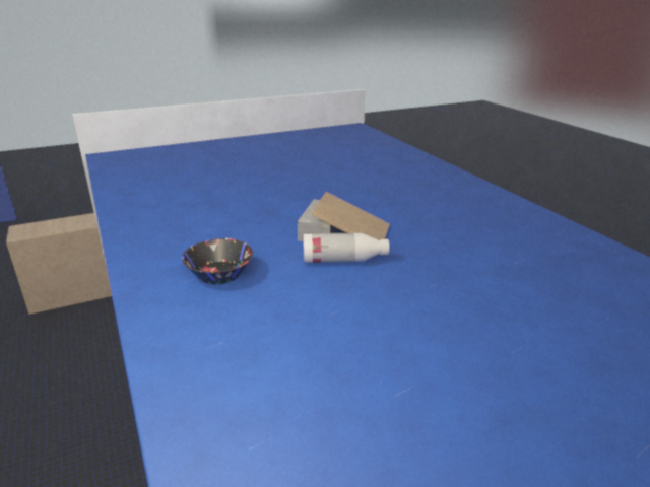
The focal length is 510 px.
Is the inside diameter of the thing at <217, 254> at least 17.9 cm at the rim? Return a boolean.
false
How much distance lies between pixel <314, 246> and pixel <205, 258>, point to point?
20.9 cm
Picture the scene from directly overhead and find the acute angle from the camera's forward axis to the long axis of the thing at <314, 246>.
87 deg
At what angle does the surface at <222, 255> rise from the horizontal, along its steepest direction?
57 deg
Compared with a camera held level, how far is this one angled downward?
28 deg
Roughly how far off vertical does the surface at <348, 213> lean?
67 deg
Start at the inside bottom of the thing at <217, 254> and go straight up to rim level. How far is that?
3.6 cm
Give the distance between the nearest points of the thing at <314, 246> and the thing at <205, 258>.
9.5 cm
